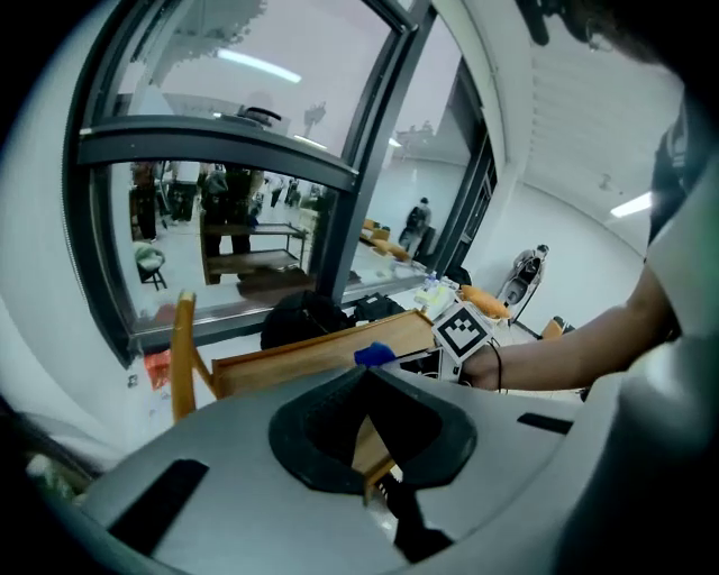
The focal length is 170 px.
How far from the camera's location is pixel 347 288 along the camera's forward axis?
1.15 m

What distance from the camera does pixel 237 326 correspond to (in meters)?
0.58

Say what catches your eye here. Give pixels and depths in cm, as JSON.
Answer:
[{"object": "blue cloth", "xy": [375, 355], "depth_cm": 29.7}, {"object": "table", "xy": [316, 357], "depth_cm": 34.6}]

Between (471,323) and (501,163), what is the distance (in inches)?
115.60

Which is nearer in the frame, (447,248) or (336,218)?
(336,218)

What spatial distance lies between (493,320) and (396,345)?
1662 mm

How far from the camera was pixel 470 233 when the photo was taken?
2.29m

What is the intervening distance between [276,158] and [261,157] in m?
0.05

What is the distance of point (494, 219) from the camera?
2195mm

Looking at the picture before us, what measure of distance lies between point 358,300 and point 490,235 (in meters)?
2.57

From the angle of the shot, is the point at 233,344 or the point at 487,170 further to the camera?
the point at 487,170

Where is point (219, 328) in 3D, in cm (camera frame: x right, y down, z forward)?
(-56.4, 17.1, 53.6)

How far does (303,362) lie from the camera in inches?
12.82

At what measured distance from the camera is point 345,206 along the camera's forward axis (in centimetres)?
65.7

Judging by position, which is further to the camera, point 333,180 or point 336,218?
point 336,218

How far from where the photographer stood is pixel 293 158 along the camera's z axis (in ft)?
1.37

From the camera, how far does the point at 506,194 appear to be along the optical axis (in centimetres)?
200.7

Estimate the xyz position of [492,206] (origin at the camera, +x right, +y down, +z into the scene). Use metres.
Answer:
(2.036, -1.251, 2.156)
